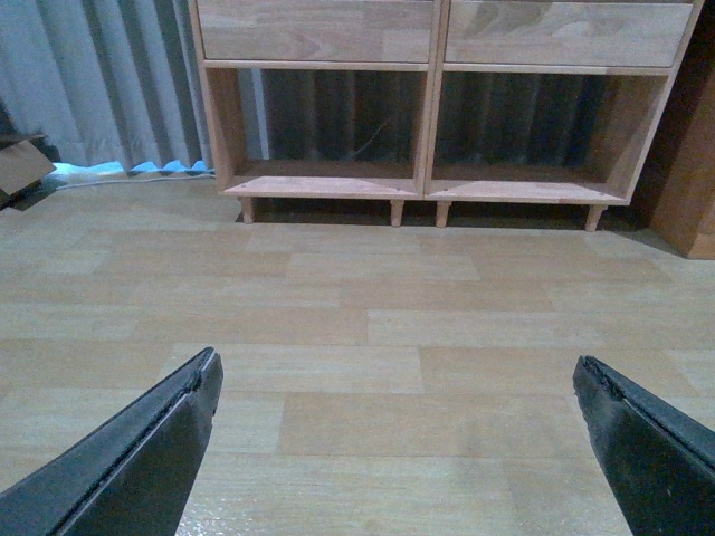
### What distance separates the shelf at [430, 112] from the camera? Round it.
115 cm

### The spot at [255, 369]: less than 120 cm from camera?
yes

### Would the spot at [76, 252] be farther from the viewpoint than the spot at [358, 428]?
yes

### checking depth order, the spot at [371, 467] or the spot at [629, 87] nearer the camera?
the spot at [371, 467]

### Report the depth value at the spot at [601, 426]. Round it.
9 cm

### Distance of the spot at [559, 262] from the lens? Round it.
117 cm

